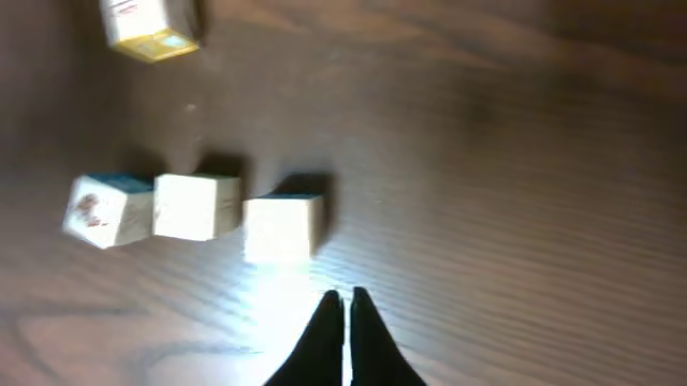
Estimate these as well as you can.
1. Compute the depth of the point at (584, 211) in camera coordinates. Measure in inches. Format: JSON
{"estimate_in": 6.5}
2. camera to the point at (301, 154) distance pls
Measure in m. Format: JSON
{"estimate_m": 0.186}
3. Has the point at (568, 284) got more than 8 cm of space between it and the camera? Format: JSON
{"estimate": true}
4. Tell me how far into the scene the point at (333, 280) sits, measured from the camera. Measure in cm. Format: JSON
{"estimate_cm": 18.9}
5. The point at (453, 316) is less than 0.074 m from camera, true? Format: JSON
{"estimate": false}
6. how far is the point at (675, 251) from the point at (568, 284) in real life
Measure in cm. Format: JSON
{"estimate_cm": 4.9}
